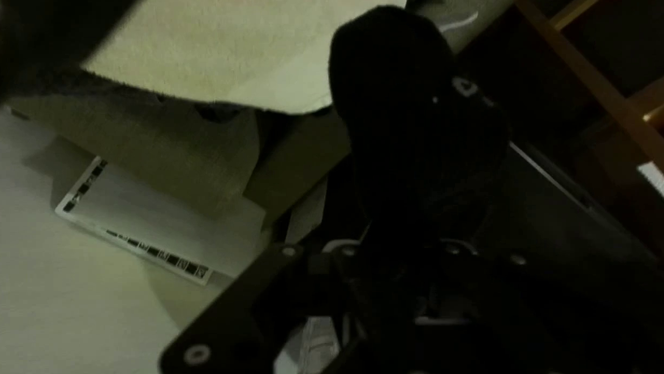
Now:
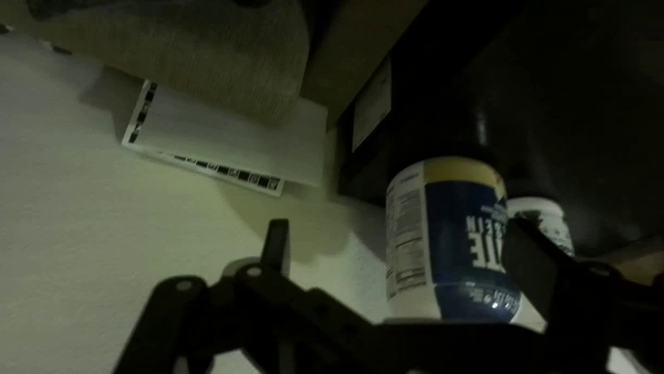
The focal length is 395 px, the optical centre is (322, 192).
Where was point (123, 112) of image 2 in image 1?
[64, 181]
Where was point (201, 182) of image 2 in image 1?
[127, 260]
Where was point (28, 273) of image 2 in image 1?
out of view
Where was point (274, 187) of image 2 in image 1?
[201, 276]
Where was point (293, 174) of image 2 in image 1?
[222, 265]
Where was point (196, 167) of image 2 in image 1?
[127, 245]
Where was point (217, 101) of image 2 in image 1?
[164, 187]
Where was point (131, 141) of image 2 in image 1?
[65, 209]
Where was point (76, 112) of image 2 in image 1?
[16, 173]
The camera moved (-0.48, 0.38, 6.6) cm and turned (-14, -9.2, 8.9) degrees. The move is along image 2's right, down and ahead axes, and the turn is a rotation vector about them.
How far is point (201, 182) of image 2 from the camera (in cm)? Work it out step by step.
Same point in image 1: (127, 260)
Lens distortion: small
Corrected for the turn = (127, 260) rotated by (14, 9.2, -8.9) degrees = (208, 184)
Parallax in x = 208 - 201 = 7 px, too small to triangulate
Depth by eye ≈ 73.9 cm
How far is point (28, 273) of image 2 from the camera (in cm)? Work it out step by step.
Same point in image 1: out of view, so can't triangulate
Depth by eye ≈ 60.2 cm
